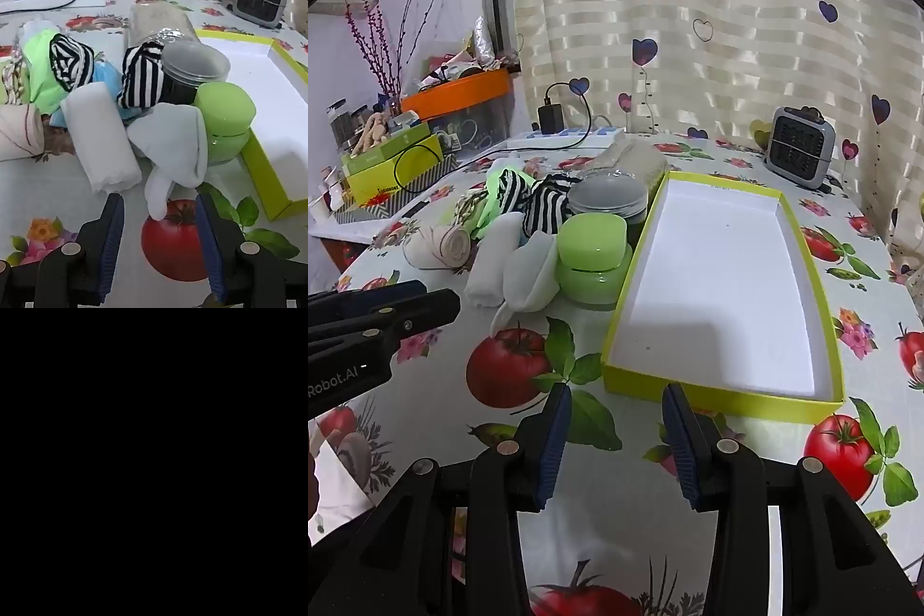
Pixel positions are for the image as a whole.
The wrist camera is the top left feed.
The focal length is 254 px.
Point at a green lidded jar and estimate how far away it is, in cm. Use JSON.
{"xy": [226, 119], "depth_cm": 18.7}
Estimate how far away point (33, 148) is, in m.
0.187
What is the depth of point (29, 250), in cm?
15.3
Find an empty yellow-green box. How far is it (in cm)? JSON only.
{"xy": [278, 188], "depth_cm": 18.0}
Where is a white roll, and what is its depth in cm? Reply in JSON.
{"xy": [105, 135], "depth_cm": 20.1}
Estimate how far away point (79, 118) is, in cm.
20.9
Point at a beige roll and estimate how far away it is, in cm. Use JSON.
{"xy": [6, 135], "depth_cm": 17.5}
